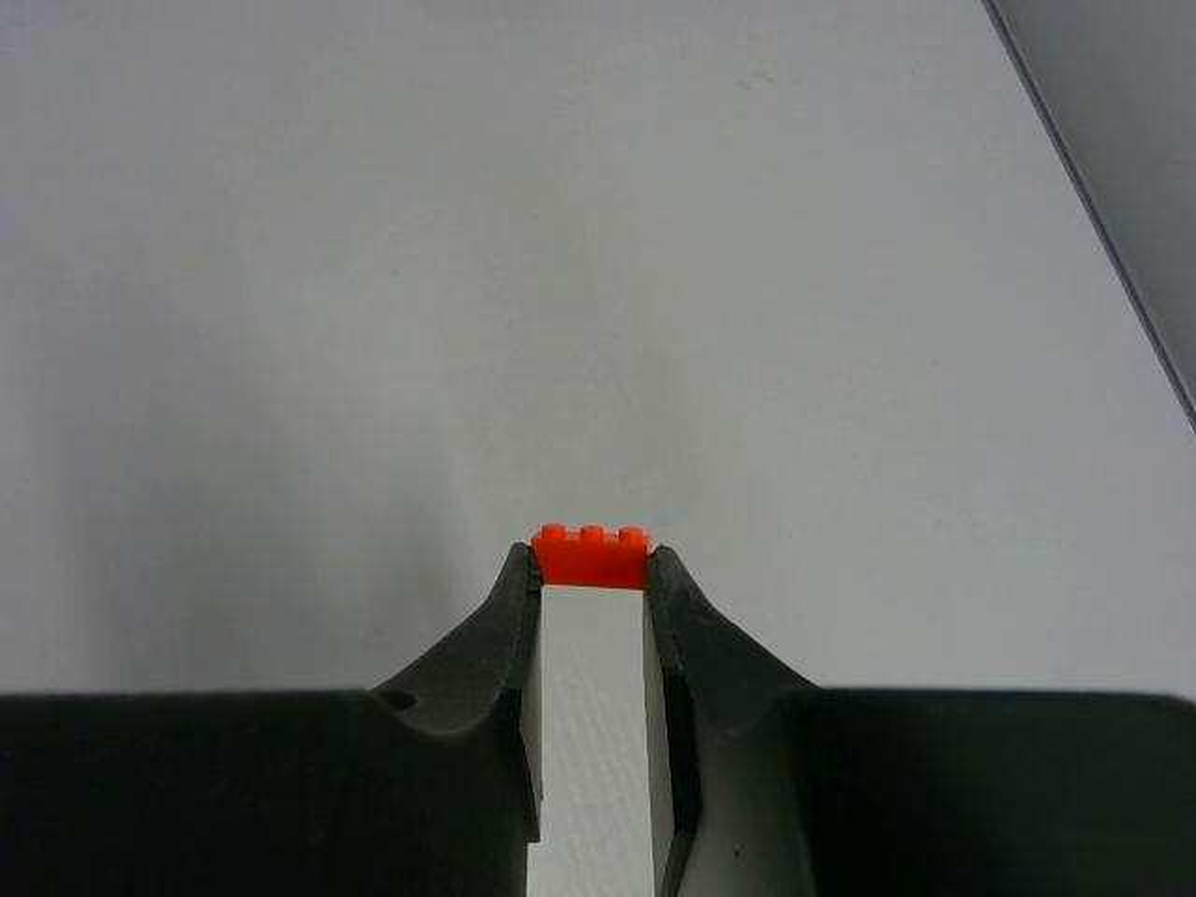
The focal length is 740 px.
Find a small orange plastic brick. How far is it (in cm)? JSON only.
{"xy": [595, 559], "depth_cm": 14.8}
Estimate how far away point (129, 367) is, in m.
0.25
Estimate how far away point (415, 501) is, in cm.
26.8
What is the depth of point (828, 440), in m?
0.34
